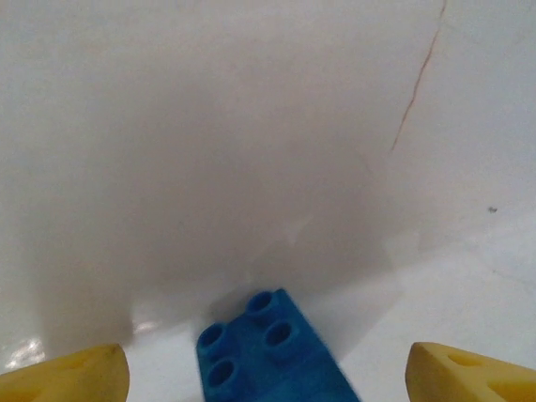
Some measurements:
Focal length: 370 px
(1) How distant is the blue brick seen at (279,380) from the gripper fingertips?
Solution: 0.014 m
